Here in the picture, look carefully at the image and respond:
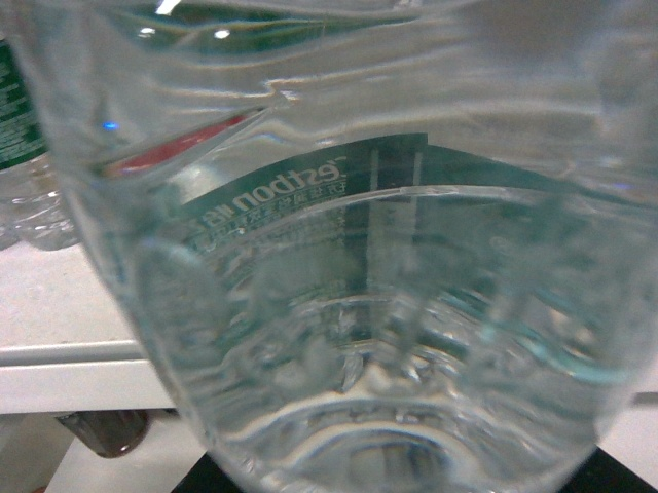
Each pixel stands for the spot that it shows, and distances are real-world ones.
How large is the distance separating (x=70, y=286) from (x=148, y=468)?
0.32 meters

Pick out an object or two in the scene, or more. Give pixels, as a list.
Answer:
- water [339, 258]

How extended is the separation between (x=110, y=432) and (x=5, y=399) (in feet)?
0.90

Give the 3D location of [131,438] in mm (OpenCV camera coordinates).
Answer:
(-235, 212, 468)

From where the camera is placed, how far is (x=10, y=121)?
20.7 centimetres

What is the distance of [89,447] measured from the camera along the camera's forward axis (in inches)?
18.12

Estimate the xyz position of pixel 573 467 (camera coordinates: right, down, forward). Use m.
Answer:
(0.041, 0.037, 0.070)

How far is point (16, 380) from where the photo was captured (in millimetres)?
206

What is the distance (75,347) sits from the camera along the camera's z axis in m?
0.20

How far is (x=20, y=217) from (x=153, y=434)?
0.34 m

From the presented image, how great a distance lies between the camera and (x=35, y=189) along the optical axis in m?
0.24

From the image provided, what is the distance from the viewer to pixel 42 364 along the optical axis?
20.8 cm

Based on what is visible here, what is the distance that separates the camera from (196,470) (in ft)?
0.26

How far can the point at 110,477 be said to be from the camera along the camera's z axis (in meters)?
0.46
